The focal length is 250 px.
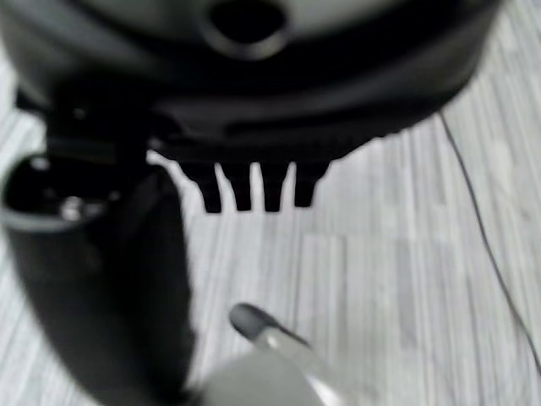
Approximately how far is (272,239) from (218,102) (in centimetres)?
61.4

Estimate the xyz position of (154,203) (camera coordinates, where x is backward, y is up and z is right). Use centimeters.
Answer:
(-7.1, 0.2, -3.2)

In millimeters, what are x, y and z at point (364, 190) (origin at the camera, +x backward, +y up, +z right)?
(-672, 53, 250)

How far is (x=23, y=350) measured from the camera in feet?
1.963

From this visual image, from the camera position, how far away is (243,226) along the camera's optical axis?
0.683 meters

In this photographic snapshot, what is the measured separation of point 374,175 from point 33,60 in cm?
71.7

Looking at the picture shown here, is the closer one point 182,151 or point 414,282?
point 182,151

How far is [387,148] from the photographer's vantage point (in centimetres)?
70.7

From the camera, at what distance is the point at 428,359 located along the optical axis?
20.68 inches

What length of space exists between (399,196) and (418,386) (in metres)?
0.417

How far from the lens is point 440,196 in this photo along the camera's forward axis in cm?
64.2

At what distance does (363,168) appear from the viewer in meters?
0.694

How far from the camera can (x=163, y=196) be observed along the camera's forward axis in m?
0.074

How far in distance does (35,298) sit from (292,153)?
76 mm

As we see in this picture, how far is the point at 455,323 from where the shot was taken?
539mm

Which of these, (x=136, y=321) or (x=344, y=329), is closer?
(x=136, y=321)

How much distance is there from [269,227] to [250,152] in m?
0.606

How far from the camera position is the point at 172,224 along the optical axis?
8.0 cm

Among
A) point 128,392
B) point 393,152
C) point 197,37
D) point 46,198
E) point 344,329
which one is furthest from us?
point 393,152

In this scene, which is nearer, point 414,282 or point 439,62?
point 439,62

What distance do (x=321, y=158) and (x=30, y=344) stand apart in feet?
2.800

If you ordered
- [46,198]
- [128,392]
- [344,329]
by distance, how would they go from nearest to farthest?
1. [46,198]
2. [128,392]
3. [344,329]

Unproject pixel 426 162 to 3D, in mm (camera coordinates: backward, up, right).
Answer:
(-679, 127, 415)
